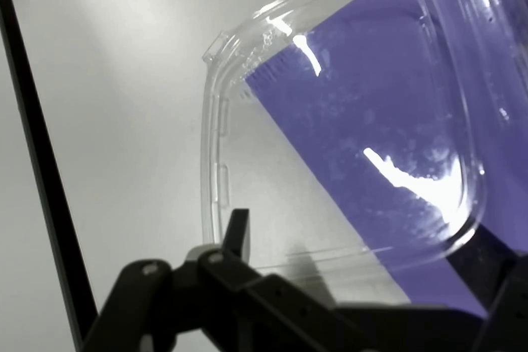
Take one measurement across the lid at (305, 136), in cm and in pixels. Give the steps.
Actual span ~ 15.6 cm
Endpoints: (202, 136), (471, 136)
Apparent span = 471 - 202 = 269 px
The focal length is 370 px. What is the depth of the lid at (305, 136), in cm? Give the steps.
Distance = focal length * actual span / apparent span = 370 * 15.6 / 269 = 21.5 cm
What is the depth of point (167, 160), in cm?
24.0
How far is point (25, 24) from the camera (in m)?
0.34
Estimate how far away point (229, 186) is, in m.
0.22
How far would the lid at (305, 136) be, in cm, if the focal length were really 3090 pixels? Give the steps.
Distance = focal length * actual span / apparent span = 3090 * 15.6 / 269 = 179.2 cm
